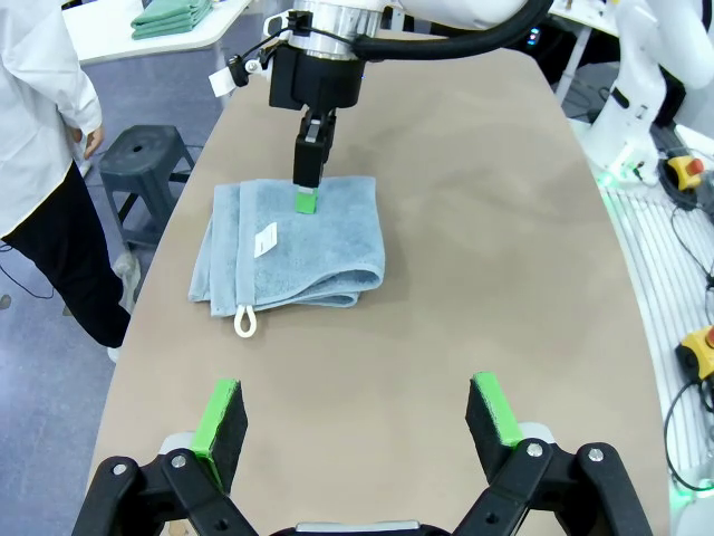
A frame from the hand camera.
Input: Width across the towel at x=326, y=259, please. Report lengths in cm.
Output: approximately 20.6cm
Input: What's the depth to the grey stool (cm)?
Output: approximately 117.2cm
